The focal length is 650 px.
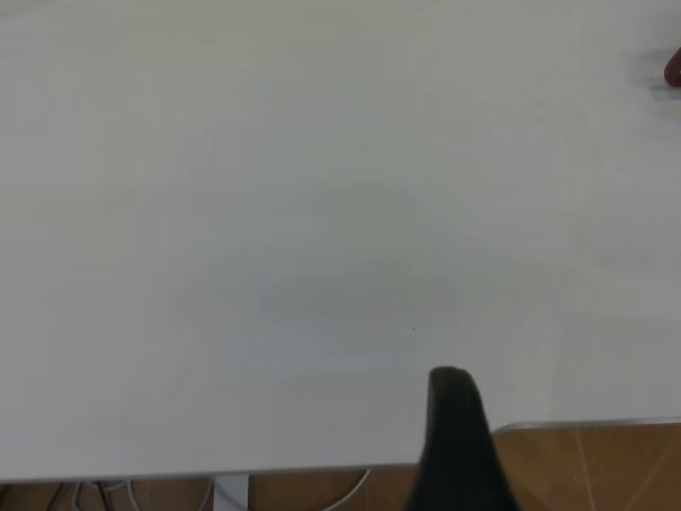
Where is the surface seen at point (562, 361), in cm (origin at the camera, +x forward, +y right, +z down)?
(47.8, 15.6, 7.2)

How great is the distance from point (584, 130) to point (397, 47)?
0.186 meters

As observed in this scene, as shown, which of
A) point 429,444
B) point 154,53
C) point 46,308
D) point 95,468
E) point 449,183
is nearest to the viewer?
point 429,444

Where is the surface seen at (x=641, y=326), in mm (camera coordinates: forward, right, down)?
(490, 218, 47)

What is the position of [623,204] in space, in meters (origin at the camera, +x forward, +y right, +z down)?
(0.536, 0.224, -0.048)

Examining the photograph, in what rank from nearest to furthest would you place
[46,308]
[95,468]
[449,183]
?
1. [95,468]
2. [46,308]
3. [449,183]

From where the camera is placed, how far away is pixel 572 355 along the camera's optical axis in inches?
18.91

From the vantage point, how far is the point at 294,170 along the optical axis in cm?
55.3

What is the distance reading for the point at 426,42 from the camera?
61.4 centimetres

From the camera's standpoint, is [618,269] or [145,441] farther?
[618,269]

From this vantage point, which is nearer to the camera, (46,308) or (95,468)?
(95,468)

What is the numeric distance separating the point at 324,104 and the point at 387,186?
0.336 feet

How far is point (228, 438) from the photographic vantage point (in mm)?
456

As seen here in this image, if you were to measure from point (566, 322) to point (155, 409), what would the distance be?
1.008ft

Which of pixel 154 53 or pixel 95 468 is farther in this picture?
pixel 154 53

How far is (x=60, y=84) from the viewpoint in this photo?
23.40 inches

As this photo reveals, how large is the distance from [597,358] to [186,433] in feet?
0.982

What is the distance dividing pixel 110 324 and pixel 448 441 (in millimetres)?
440

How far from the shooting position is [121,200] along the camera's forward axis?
1.773 ft

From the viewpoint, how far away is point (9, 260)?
0.517 m

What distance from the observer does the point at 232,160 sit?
558 millimetres

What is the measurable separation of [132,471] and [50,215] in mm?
222

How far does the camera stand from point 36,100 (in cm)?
58.7
